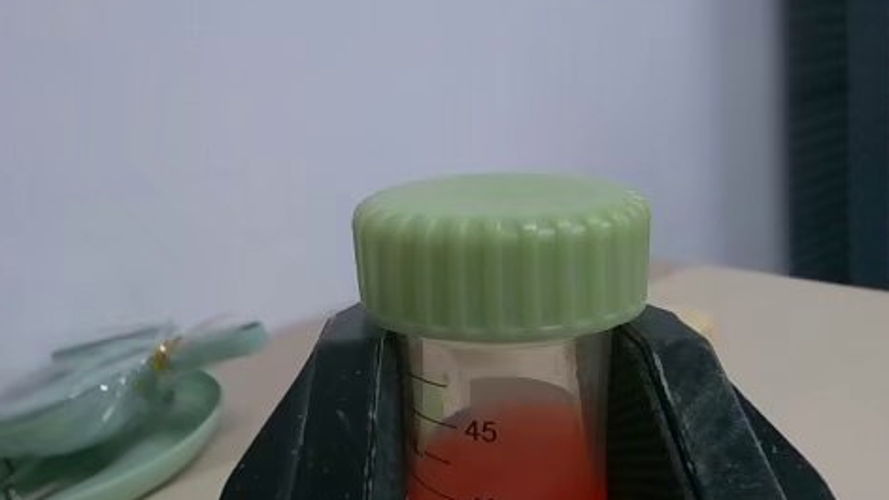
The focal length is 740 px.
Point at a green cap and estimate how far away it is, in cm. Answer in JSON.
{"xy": [484, 257], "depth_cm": 7.0}
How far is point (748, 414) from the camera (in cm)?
6.9
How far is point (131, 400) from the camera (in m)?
0.420
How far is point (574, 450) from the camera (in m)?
0.081
